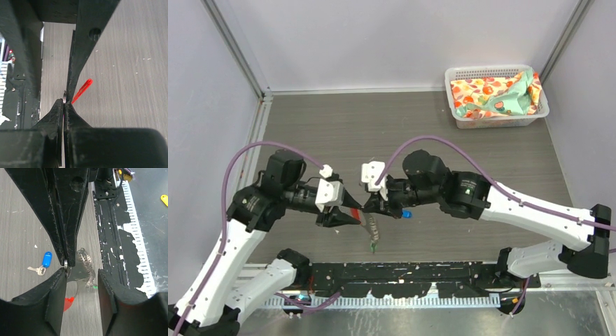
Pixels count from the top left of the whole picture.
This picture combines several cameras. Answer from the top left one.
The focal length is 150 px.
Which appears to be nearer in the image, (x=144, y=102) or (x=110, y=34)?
(x=144, y=102)

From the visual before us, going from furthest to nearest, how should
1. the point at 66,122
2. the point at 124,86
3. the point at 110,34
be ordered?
the point at 110,34 > the point at 124,86 > the point at 66,122

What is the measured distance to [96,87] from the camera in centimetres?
44.5

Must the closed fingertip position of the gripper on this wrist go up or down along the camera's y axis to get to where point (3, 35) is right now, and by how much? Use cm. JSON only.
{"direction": "up", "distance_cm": 5.3}

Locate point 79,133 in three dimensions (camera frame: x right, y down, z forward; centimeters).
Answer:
(-0.1, 1.2, 3.7)

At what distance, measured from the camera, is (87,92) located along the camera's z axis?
0.437 metres

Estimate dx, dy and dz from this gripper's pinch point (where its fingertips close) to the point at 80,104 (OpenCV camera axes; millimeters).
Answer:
(10, 36, 276)

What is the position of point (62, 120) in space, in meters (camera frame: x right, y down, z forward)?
(-0.014, 0.023, 0.095)

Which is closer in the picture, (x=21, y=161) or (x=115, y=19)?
(x=21, y=161)

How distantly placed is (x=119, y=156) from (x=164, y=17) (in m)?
0.641

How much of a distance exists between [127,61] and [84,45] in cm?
40.7

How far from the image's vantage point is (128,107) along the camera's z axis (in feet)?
1.452

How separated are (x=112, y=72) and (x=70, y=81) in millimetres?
353

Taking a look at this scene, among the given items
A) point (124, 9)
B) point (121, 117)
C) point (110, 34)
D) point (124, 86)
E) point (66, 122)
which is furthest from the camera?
point (124, 9)

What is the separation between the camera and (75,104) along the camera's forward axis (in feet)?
1.382

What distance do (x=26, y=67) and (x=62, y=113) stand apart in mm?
48

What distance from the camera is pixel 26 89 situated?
414 mm

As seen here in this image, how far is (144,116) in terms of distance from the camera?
44.2 centimetres

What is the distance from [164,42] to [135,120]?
0.923ft

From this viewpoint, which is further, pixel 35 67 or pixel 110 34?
pixel 110 34

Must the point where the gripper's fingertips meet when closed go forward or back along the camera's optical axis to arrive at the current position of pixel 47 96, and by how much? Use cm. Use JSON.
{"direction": "forward", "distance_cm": 26.9}

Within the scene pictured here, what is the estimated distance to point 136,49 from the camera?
0.504m

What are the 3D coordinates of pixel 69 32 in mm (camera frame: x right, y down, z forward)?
(-47, -167, 489)

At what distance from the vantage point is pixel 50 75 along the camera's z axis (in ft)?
1.433

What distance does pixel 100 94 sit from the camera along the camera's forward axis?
17.38 inches

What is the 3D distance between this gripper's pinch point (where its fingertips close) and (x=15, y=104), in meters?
0.300

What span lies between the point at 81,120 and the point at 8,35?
74 millimetres
